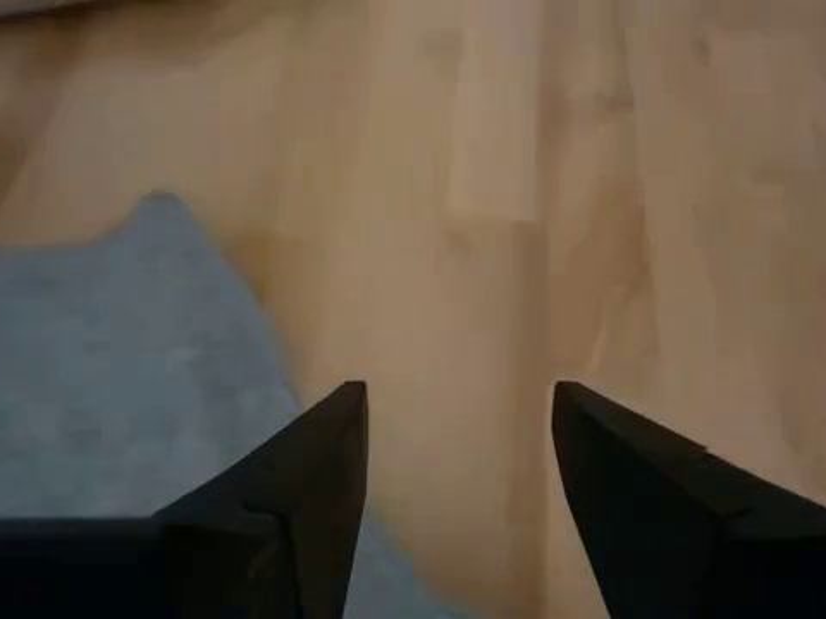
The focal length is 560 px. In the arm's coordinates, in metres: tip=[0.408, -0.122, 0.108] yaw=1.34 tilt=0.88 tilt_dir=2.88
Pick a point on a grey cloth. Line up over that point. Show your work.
Grey cloth: pixel (78, 386)
Spot straight below the gripper: (435, 515)
Gap right in the picture ≈ -0.142 m
Gap up in the picture ≈ 0.048 m
Picture right, in the arm's axes = (cos(yaw), sin(yaw)) = (cos(1.34), sin(1.34)) = (0.229, 0.973)
Picture up, in the arm's axes = (-sin(yaw), cos(yaw)) = (-0.973, 0.229)
Move = gap right × picture right + gap up × picture up = -0.142 × (0.229, 0.973) + 0.048 × (-0.973, 0.229) = (-0.079, -0.127) m
Goal = tip + move = (0.408, -0.122) + (-0.079, -0.127) = (0.329, -0.249) m
Length of the move = √((-0.079)² + (-0.127)²) = 0.150 m
Lined up before moving (within 0.02 m)? 0.150 ≥ 0.02, so no
